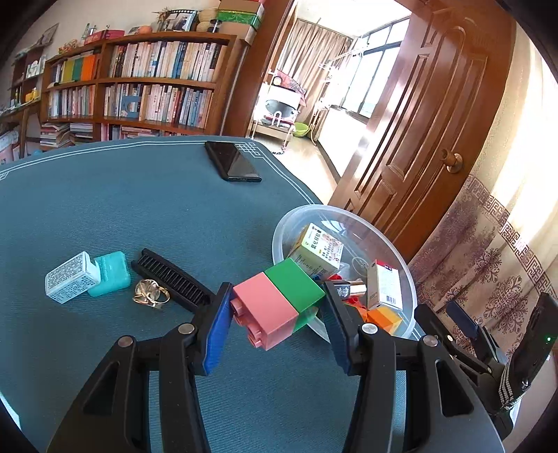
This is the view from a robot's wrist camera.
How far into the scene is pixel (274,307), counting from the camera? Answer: Approximately 10.2 centimeters.
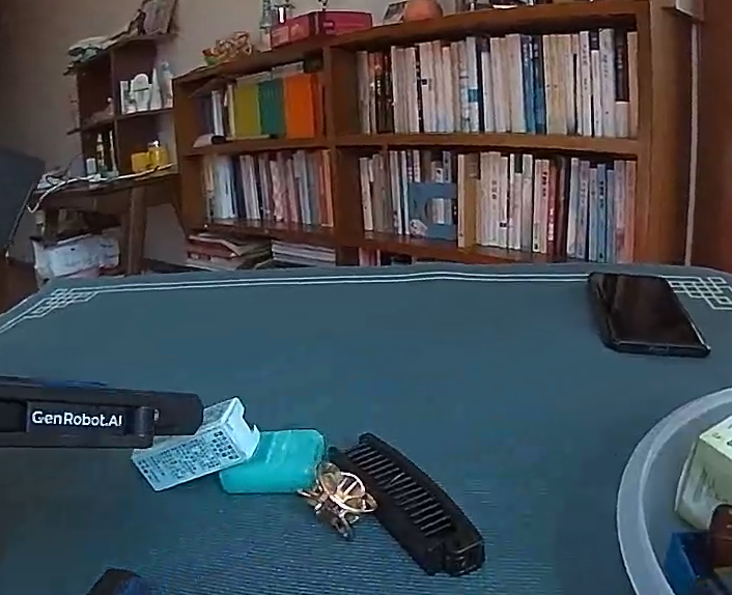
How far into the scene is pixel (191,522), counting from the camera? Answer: Approximately 28.1 centimeters.
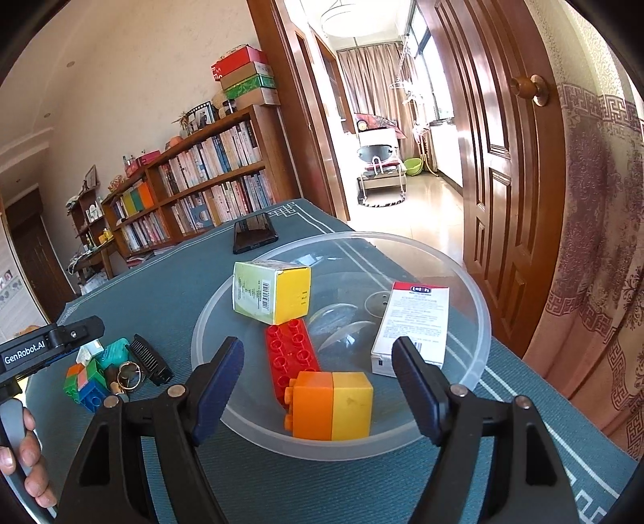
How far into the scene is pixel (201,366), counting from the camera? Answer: Approximately 8.5 centimeters.
